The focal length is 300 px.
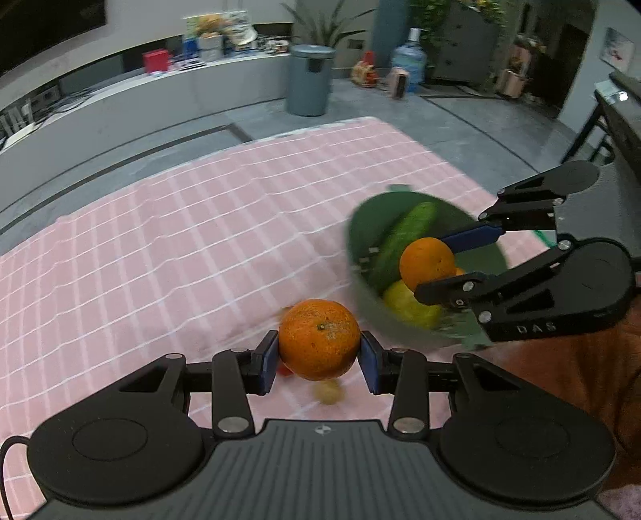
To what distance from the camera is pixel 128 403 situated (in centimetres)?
5.7

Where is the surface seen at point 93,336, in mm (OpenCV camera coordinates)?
(-267, 83, 266)

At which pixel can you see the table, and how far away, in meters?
[160, 248], 0.355 meters

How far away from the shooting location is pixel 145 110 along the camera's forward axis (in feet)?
3.926

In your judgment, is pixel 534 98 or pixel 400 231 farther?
pixel 534 98

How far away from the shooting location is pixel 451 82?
2.585 m

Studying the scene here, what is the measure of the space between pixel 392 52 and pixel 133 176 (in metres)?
2.330

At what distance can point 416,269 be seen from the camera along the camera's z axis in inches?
7.80

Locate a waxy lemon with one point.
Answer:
(413,306)

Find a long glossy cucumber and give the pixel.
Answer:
(401,240)

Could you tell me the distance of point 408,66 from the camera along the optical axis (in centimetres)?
190.0

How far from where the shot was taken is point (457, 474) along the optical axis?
0.040 m

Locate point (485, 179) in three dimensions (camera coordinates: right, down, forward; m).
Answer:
(0.864, -0.456, 1.368)

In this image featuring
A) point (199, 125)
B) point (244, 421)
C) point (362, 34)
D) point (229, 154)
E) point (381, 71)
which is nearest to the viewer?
point (244, 421)

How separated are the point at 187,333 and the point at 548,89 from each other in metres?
6.092

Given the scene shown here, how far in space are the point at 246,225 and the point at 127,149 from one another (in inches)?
53.10

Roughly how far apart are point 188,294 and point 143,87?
1.419 metres

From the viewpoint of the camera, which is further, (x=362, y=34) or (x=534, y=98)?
(x=534, y=98)

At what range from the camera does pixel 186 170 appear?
0.463 meters

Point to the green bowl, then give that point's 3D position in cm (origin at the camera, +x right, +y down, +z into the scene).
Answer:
(361, 296), at (3.6, 2.9, 27.5)

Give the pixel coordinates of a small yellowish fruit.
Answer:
(329, 392)

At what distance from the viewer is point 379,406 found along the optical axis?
0.873ft
